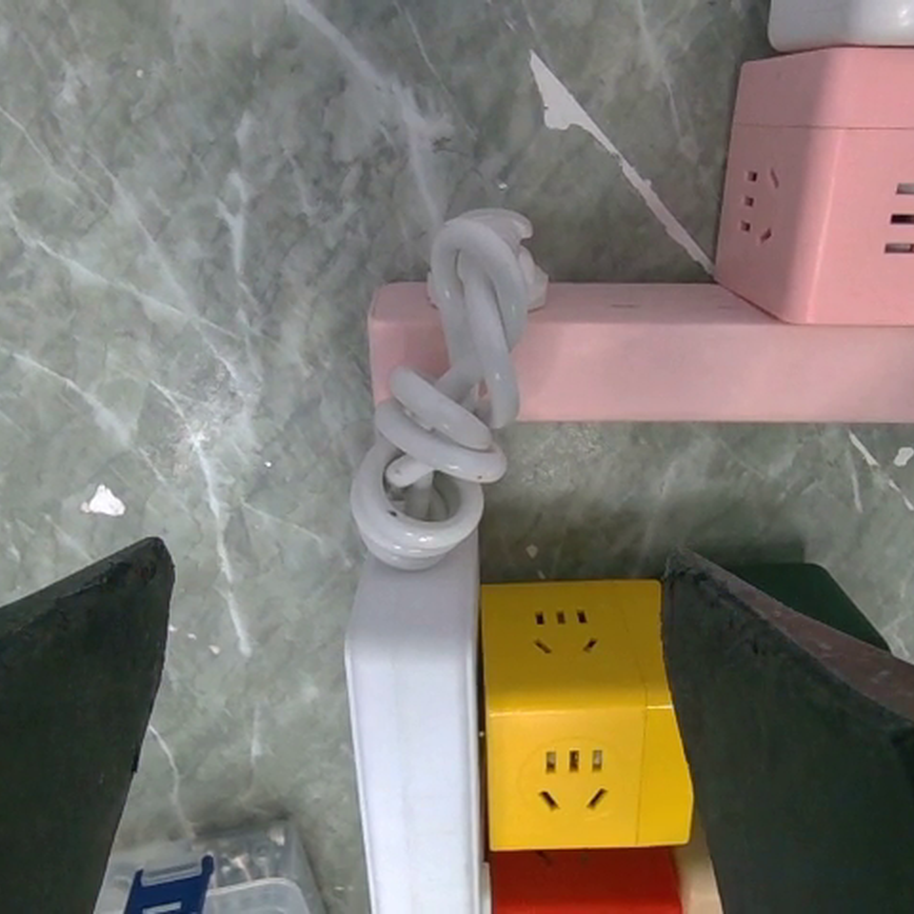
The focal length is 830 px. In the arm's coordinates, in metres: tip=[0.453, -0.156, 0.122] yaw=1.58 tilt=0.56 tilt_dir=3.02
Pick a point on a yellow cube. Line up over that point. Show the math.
Yellow cube: at (589, 781)
Where the gripper would land: (406, 467)
Gap right in the picture ≈ 0.050 m
Gap up in the picture ≈ -0.093 m
Picture right, in the arm's axes = (cos(yaw), sin(yaw)) = (cos(1.58), sin(1.58)) = (-0.009, 1.000)
Picture up, in the arm's axes = (-sin(yaw), cos(yaw)) = (-1.000, -0.009)
Move = gap right × picture right + gap up × picture up = 0.050 × (-0.009, 1.000) + (-0.093) × (-1.000, -0.009) = (0.093, 0.051) m
New position = tip + move = (0.453, -0.156) + (0.093, 0.051) = (0.546, -0.105) m
Length of the move = √(0.093² + 0.051²) = 0.106 m
Lined up to begin with (within 0.02 m)? 0.106 ≥ 0.02, so no
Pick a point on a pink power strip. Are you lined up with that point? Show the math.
Pink power strip: at (638, 353)
Where the gripper would land: (406, 467)
Gap right in the picture ≈ 0.056 m
Gap up in the picture ≈ 0.025 m
Picture right, in the arm's axes = (cos(yaw), sin(yaw)) = (cos(1.58), sin(1.58)) = (-0.009, 1.000)
Picture up, in the arm's axes = (-sin(yaw), cos(yaw)) = (-1.000, -0.009)
Move = gap right × picture right + gap up × picture up = 0.056 × (-0.009, 1.000) + 0.025 × (-1.000, -0.009) = (-0.026, 0.056) m
New position = tip + move = (0.453, -0.156) + (-0.026, 0.056) = (0.427, -0.100) m
Length of the move = √((-0.026)² + 0.056²) = 0.062 m
Lined up (within 0.02 m)? 0.062 ≥ 0.02, so no
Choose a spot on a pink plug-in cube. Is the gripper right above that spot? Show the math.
Pink plug-in cube: at (903, 143)
Where the gripper would land: (406, 467)
Gap right in the picture ≈ 0.107 m
Gap up in the picture ≈ 0.074 m
Picture right, in the arm's axes = (cos(yaw), sin(yaw)) = (cos(1.58), sin(1.58)) = (-0.009, 1.000)
Picture up, in the arm's axes = (-sin(yaw), cos(yaw)) = (-1.000, -0.009)
Move = gap right × picture right + gap up × picture up = 0.107 × (-0.009, 1.000) + 0.074 × (-1.000, -0.009) = (-0.075, 0.106) m
New position = tip + move = (0.453, -0.156) + (-0.075, 0.106) = (0.378, -0.050) m
Length of the move = √((-0.075)² + 0.106²) = 0.130 m
Lined up (within 0.02 m)? 0.130 ≥ 0.02, so no
